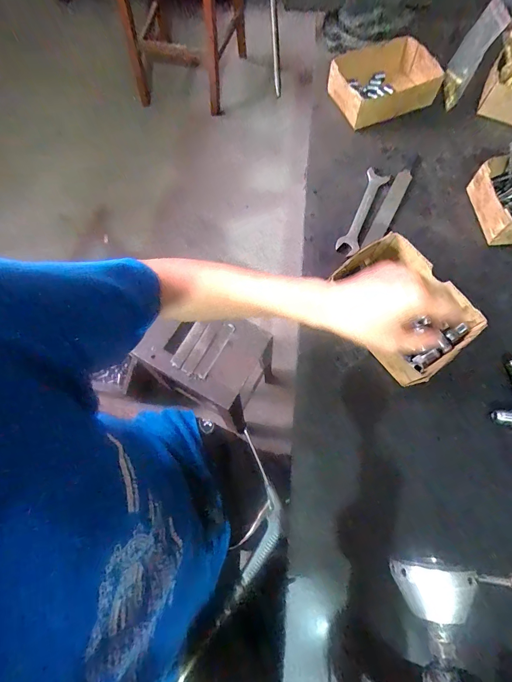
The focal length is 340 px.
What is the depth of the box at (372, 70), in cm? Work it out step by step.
Edges: (331, 99), (439, 63)
Real size across the view ≈ 20.2 cm
Size in the image = √((439 − 331)² + (99 − 63)²) = 114 px
Depth = focal length × real size ÷ size in the image = 340 × 20.2 ÷ 114 = 60.2 cm
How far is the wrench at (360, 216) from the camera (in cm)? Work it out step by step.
Edges: (378, 175), (343, 253)
Real size across the view ≈ 13.6 cm
Size in the image = √((378 − 343)² + (253 − 175)²) = 85 px
Depth = focal length × real size ÷ size in the image = 340 × 13.6 ÷ 85 = 54.4 cm
